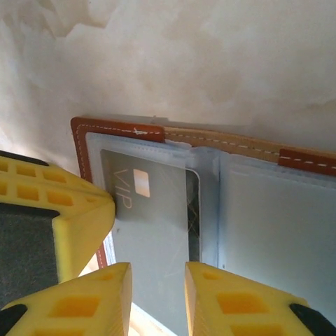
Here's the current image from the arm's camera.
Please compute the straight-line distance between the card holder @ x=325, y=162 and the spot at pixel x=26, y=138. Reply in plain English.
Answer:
The Euclidean distance from the card holder @ x=325, y=162 to the spot at pixel x=26, y=138 measures 0.172 m.
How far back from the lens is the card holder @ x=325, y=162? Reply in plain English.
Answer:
Judging by eye, the card holder @ x=325, y=162 is 0.077 m from the camera.
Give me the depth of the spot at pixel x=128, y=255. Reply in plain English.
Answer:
The z-distance from the camera to the spot at pixel x=128, y=255 is 0.135 m.
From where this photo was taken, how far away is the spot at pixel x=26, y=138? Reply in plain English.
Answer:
The spot at pixel x=26, y=138 has a depth from the camera of 0.179 m.
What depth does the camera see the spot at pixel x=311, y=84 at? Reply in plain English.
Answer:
From the viewpoint of this photo, the spot at pixel x=311, y=84 is 0.074 m away.
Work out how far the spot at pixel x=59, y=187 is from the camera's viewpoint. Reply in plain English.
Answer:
The camera is separated from the spot at pixel x=59, y=187 by 0.113 m.
